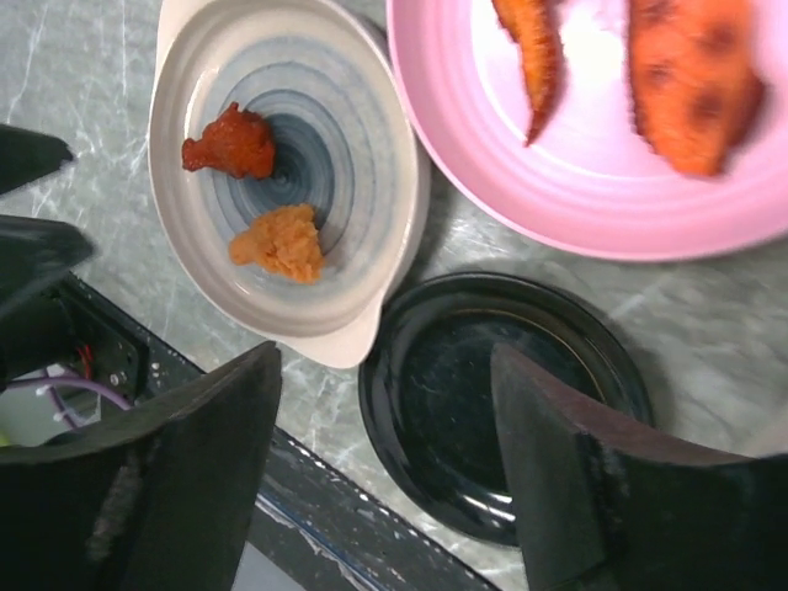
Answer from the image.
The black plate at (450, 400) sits 123 millimeters from the gripper's fingertips.
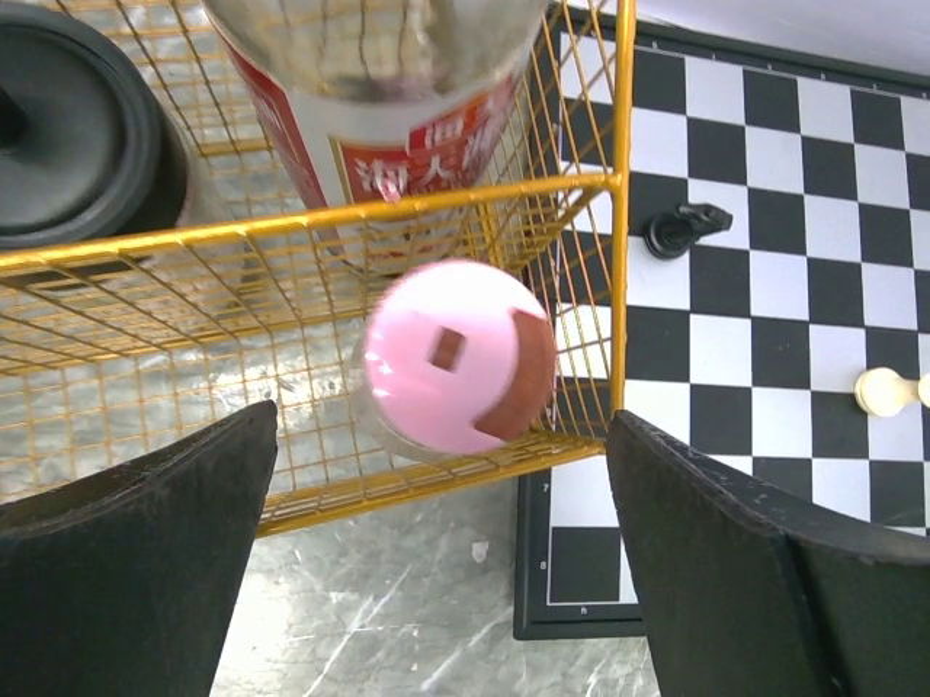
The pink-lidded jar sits 34 millimeters from the gripper's fingertips.
